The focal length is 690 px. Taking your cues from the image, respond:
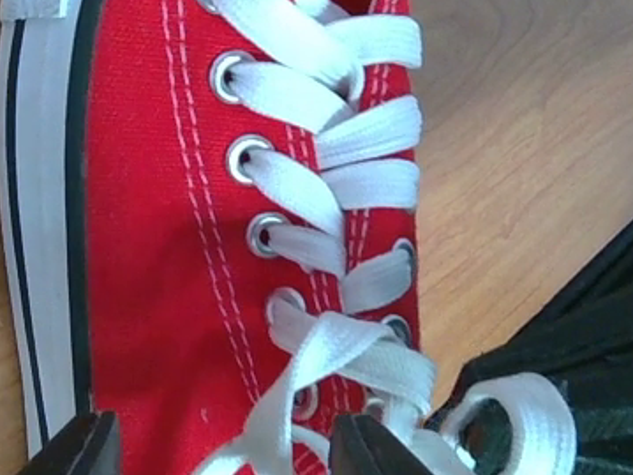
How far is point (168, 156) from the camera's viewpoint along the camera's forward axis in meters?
0.12

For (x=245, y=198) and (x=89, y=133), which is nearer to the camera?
(x=89, y=133)

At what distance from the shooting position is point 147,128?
0.12 metres

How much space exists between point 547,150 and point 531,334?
219 millimetres

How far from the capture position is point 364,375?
0.402 ft

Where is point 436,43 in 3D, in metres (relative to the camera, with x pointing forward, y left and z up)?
(0.248, -0.042, 0.069)

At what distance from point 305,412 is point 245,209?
40 millimetres

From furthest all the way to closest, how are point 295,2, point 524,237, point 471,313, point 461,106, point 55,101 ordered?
point 524,237, point 471,313, point 461,106, point 295,2, point 55,101

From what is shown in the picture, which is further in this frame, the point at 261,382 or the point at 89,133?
the point at 261,382

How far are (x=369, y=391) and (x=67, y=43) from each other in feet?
0.27

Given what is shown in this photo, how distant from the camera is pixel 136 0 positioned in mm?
114

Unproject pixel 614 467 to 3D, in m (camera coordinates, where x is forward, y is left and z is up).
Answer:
(0.131, -0.052, -0.040)

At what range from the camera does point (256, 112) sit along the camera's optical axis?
13.1 cm

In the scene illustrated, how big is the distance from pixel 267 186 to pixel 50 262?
0.140ft

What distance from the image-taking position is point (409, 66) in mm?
147

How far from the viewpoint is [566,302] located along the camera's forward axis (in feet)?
1.20

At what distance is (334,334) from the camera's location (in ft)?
0.39

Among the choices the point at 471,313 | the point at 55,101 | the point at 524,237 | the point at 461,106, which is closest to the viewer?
the point at 55,101

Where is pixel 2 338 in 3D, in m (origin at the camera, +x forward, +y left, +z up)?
(0.133, 0.063, -0.021)

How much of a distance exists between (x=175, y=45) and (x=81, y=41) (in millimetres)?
17

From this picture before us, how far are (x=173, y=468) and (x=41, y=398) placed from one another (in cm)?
2.9

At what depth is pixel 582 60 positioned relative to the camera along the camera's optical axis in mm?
351

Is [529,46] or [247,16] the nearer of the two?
[247,16]
